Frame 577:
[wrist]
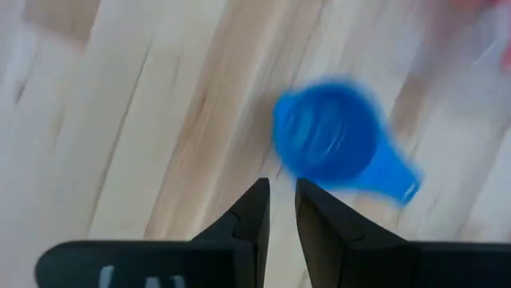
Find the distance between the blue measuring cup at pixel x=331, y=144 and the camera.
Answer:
Around 22.8 centimeters
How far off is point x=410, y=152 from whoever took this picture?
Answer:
Around 24.9 centimeters
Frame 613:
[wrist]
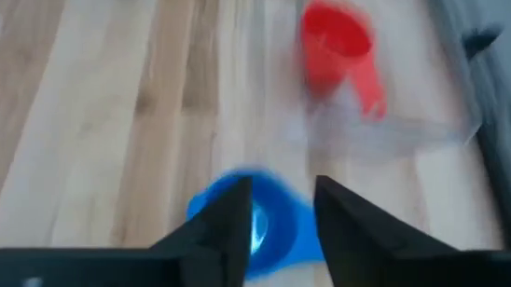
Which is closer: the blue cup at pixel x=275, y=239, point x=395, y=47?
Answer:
The blue cup at pixel x=275, y=239
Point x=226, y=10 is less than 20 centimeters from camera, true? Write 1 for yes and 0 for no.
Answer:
0
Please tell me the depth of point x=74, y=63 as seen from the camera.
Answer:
Around 30.2 centimeters
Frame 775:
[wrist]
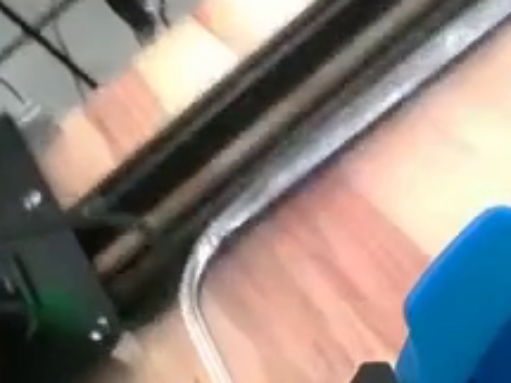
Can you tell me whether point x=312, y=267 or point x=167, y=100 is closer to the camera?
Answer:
Point x=312, y=267
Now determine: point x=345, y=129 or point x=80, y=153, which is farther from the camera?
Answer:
Point x=80, y=153
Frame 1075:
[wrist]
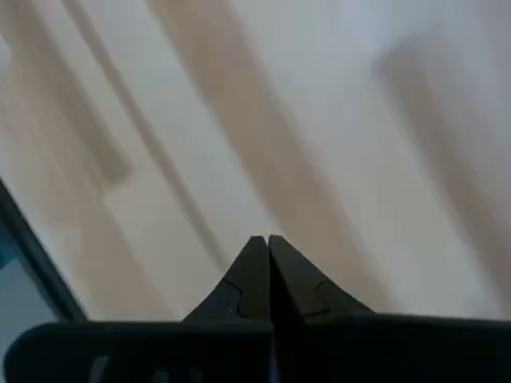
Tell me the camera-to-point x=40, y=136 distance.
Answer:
Around 20.5 centimeters
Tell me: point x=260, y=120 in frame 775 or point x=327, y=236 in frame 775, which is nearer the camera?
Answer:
Point x=327, y=236 in frame 775
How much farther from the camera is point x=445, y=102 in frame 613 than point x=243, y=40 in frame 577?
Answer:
17.7 centimeters
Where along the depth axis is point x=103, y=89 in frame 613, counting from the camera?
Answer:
Around 29.7 centimeters
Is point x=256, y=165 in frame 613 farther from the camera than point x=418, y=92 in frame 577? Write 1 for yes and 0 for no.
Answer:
1
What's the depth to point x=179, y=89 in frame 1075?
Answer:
Around 19.5 centimeters
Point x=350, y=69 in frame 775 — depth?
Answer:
Around 38.1 centimeters
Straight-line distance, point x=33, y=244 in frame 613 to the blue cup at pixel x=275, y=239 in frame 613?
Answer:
Around 18.8 centimeters
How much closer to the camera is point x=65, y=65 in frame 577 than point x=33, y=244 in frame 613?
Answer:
3.4 centimeters
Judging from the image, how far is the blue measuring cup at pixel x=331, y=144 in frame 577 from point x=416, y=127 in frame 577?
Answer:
Around 9.0 centimeters
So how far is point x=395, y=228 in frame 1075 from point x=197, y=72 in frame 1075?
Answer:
Around 14.2 centimeters
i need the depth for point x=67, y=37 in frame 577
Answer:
Around 19.7 centimeters
